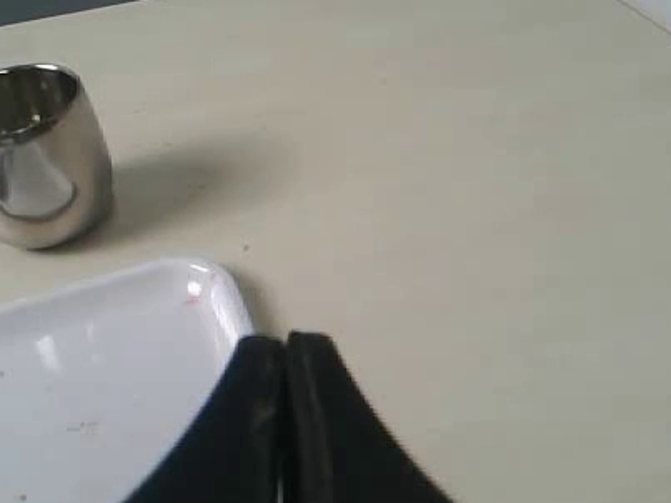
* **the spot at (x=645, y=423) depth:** 0.312 m
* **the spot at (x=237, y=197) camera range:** 0.428 m
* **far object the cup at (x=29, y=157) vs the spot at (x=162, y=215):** The spot at (x=162, y=215)
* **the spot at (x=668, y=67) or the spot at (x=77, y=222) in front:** The spot at (x=77, y=222)
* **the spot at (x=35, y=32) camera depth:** 0.595 m
